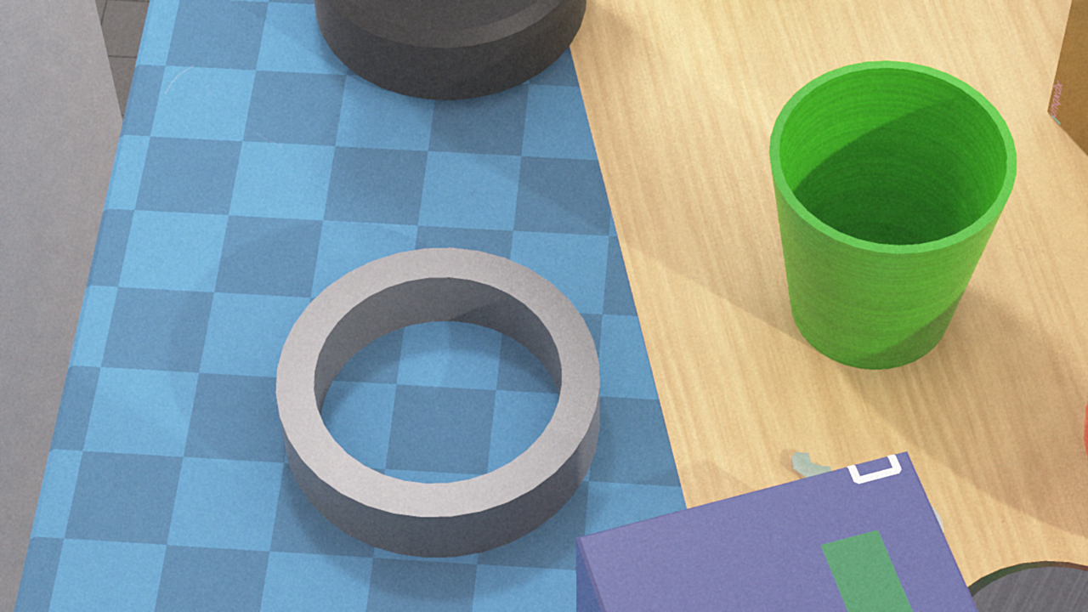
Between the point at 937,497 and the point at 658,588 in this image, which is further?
the point at 937,497

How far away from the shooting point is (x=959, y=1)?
0.917 metres

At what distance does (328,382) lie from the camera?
82.4 centimetres

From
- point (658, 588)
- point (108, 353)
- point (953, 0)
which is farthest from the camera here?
point (953, 0)

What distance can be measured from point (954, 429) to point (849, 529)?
0.264 meters

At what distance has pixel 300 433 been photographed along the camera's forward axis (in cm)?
78.9

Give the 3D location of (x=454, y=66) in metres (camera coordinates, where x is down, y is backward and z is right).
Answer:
(-0.080, -0.875, -0.030)

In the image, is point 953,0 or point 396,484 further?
point 953,0

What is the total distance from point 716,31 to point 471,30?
95mm

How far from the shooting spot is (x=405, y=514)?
77.2 centimetres

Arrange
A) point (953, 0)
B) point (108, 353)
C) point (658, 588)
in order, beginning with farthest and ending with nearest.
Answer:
point (953, 0)
point (108, 353)
point (658, 588)

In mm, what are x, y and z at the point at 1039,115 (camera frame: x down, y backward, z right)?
(-65, -887, 168)

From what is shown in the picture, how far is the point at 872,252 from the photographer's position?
0.761 m

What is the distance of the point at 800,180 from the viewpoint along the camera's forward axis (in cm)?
81.5

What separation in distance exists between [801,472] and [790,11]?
191 millimetres

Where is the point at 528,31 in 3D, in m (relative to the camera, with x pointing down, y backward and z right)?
(-0.092, -0.874, -0.005)

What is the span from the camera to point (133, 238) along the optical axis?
863 millimetres

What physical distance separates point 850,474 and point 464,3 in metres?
0.349

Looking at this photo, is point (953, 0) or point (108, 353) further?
point (953, 0)

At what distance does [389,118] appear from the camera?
35.07 inches

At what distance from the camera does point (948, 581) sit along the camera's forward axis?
0.550 meters

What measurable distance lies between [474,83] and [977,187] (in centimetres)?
17.9

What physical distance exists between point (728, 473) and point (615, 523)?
39 millimetres
